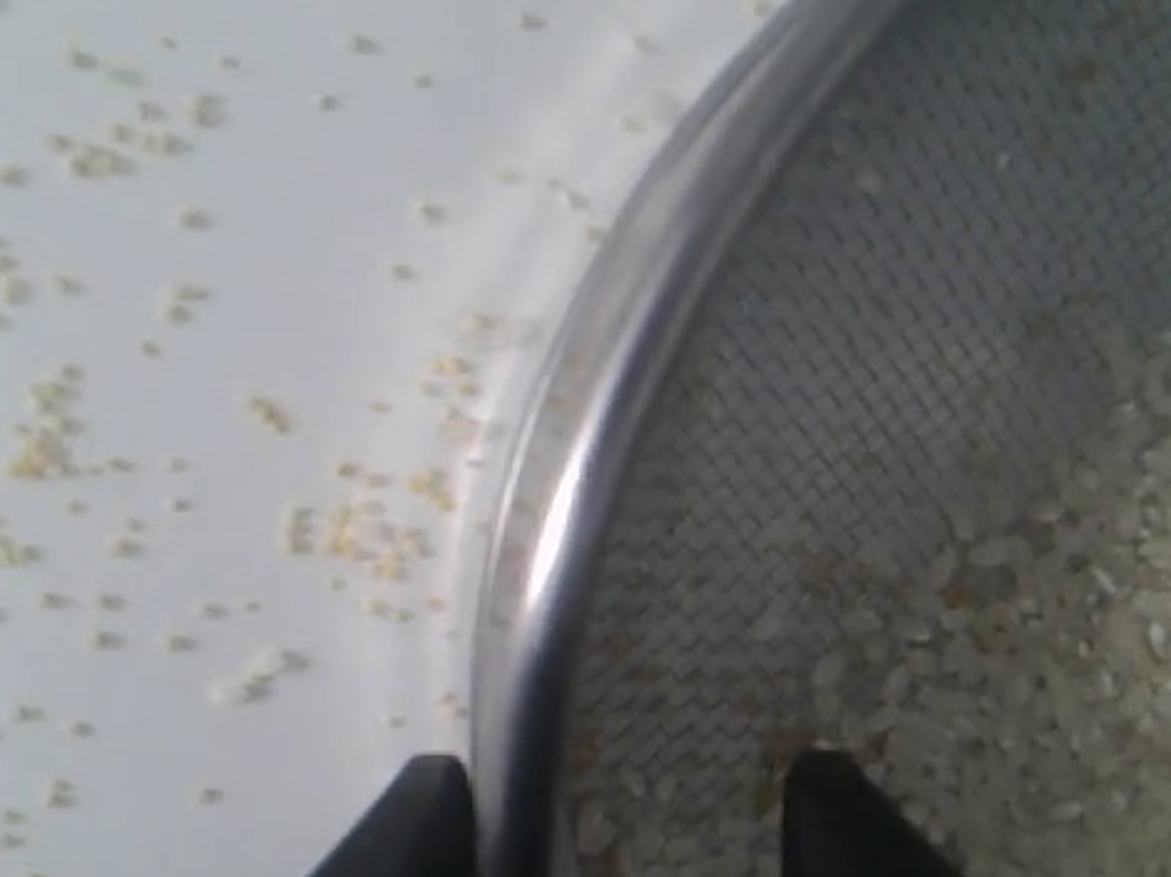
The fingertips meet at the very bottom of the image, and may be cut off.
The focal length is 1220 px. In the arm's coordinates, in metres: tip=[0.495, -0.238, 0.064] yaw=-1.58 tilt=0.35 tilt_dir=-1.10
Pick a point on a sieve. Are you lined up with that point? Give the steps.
Sieve: at (854, 311)
Going straight down, the gripper lands at: (570, 761)
Gap right in the picture ≈ 0.034 m
Gap up in the picture ≈ 0.050 m
Picture right, in the arm's axes = (cos(yaw), sin(yaw)) = (cos(-1.58), sin(-1.58)) = (-0.009, -1.000)
Picture up, in the arm's axes = (-sin(yaw), cos(yaw)) = (1.000, -0.009)
Move = gap right × picture right + gap up × picture up = 0.034 × (-0.009, -1.000) + 0.050 × (1.000, -0.009) = (0.050, -0.034) m
Goal = tip + move = (0.495, -0.238) + (0.050, -0.034) = (0.545, -0.272) m
Distance to move = √(0.050² + (-0.034)²) = 0.060 m
Lined up (within 0.02 m)? 0.060 ≥ 0.02, so no
